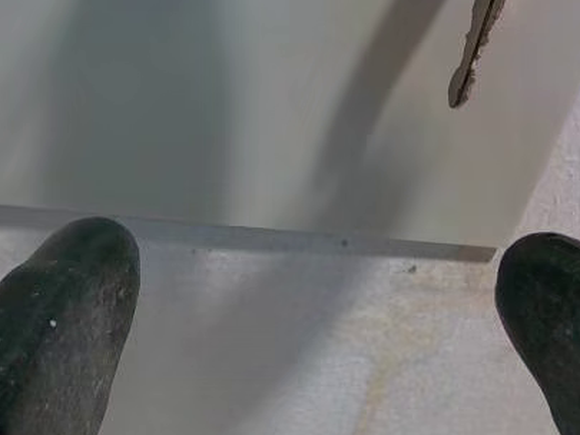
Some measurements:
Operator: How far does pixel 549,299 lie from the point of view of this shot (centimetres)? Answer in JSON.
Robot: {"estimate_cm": 8.6}
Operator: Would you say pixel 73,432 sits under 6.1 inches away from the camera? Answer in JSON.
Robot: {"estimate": true}
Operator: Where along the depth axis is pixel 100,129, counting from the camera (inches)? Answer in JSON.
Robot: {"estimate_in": 6.7}
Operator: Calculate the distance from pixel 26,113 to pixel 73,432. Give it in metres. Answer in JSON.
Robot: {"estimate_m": 0.119}
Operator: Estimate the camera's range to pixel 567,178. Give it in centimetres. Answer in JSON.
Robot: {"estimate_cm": 22.8}
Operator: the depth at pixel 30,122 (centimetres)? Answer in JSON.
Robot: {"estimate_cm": 16.5}
